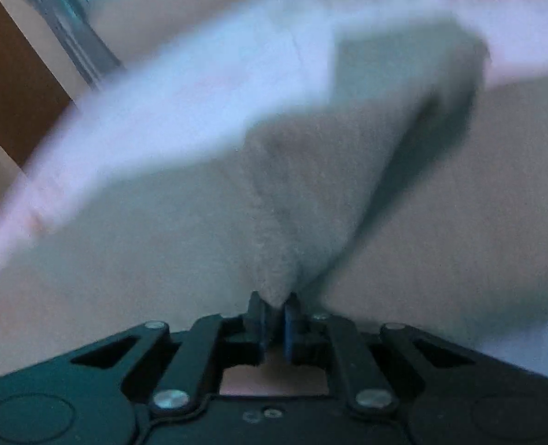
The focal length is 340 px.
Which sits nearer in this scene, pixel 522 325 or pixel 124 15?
pixel 522 325

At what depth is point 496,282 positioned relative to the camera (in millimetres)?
125

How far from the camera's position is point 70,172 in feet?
2.213

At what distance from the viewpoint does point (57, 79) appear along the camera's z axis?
65.83 inches

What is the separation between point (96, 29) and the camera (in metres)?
1.522

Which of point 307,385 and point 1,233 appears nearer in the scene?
point 307,385

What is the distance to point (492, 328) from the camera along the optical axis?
0.121 metres

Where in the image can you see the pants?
(329, 165)

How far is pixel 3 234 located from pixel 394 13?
39.59 inches

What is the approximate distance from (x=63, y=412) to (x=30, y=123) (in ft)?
8.314

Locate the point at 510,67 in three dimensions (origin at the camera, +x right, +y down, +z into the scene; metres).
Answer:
(0.205, -0.135, 0.224)

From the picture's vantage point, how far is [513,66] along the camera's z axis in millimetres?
224

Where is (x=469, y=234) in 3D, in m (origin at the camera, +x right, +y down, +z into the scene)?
(0.089, 0.006, 0.140)

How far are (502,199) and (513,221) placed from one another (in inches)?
0.52

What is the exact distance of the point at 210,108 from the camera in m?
0.456

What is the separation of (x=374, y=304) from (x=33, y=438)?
134 mm

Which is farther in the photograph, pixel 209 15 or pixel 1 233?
pixel 209 15

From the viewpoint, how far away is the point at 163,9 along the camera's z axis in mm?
1472
